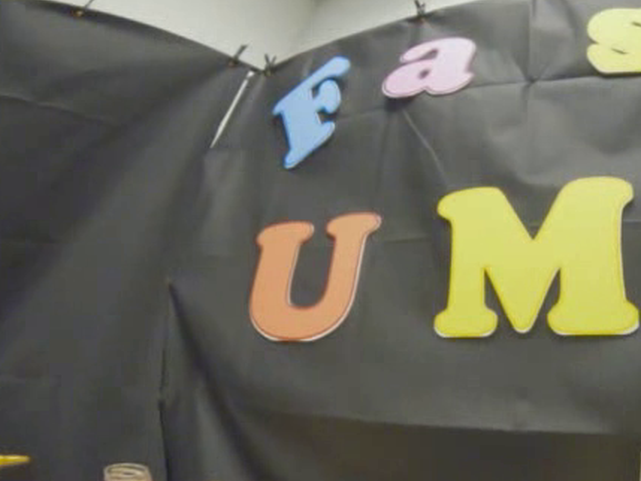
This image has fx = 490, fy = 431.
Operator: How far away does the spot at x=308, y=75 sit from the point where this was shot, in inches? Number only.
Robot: 56.8
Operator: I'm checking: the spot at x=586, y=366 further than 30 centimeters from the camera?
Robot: Yep.
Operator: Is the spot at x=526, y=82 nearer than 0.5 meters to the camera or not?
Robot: Nope.
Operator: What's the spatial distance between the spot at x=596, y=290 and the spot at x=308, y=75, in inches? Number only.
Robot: 45.3
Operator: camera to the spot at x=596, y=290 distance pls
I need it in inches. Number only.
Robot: 26.3
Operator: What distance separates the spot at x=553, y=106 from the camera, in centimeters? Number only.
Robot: 88.0
